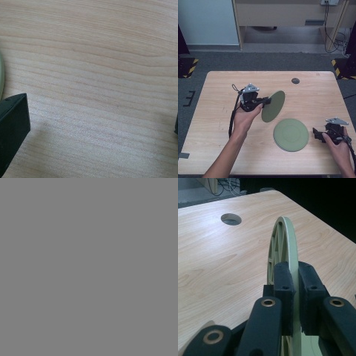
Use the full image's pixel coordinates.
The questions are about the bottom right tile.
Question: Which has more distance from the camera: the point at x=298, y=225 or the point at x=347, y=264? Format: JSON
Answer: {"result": "point at x=298, y=225"}

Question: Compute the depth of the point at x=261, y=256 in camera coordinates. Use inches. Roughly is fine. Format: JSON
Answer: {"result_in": 14}

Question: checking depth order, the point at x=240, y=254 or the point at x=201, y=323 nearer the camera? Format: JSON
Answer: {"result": "point at x=201, y=323"}

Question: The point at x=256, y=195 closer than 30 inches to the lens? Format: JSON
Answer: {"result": true}

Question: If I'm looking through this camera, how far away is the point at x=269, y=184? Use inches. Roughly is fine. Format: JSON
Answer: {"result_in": 53}

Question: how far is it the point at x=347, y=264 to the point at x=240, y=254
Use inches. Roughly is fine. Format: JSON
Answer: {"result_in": 10}

